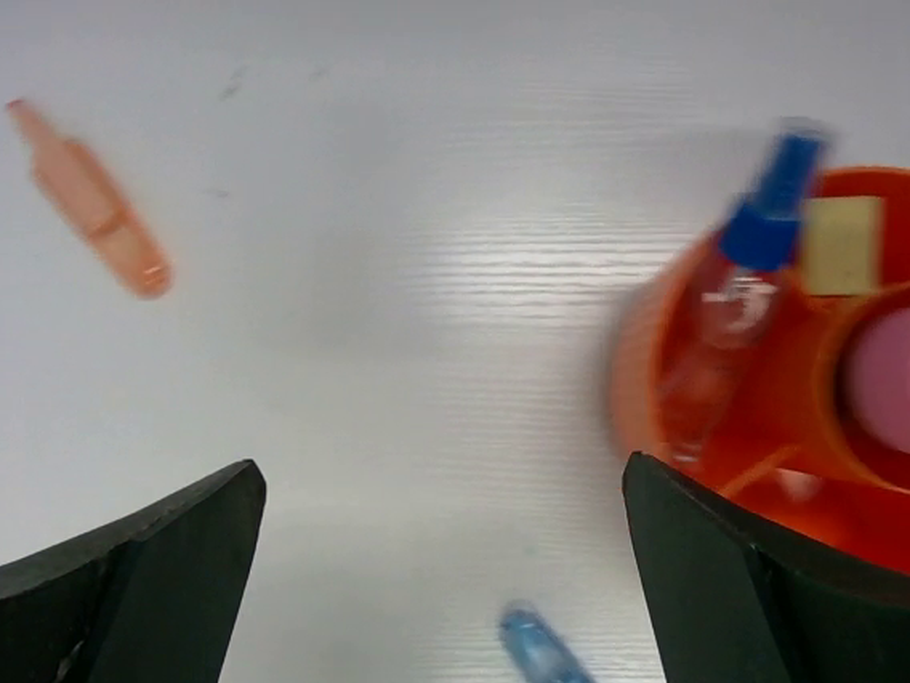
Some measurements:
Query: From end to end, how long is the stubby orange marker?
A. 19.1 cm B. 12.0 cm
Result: B. 12.0 cm
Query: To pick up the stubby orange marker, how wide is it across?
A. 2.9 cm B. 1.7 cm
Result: A. 2.9 cm
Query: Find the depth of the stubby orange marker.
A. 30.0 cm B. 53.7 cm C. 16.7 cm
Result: A. 30.0 cm
